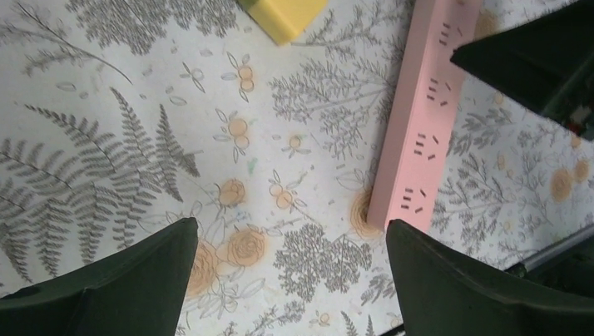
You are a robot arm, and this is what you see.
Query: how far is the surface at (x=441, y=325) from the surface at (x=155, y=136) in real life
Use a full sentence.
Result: In the real scene, the surface at (x=155, y=136) and the surface at (x=441, y=325) are separated by 18.8 cm, point to point.
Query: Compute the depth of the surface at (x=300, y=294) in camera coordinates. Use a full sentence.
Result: From the lens, the surface at (x=300, y=294) is about 26.8 cm away.
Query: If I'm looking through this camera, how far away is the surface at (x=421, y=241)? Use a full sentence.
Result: The photo places the surface at (x=421, y=241) at a depth of 11.3 cm.
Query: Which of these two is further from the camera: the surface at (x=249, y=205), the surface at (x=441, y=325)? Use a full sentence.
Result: Of the surface at (x=249, y=205) and the surface at (x=441, y=325), the camera is farther from the surface at (x=249, y=205).
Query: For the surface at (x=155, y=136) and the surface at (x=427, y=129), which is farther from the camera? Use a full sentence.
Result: Of the surface at (x=155, y=136) and the surface at (x=427, y=129), the one farther from the camera is the surface at (x=427, y=129).
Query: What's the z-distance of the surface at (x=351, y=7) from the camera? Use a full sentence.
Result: Relative to the camera, the surface at (x=351, y=7) sits at a depth of 27.3 cm.
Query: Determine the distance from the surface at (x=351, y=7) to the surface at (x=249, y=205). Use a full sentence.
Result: The surface at (x=351, y=7) and the surface at (x=249, y=205) are 16.6 cm apart.
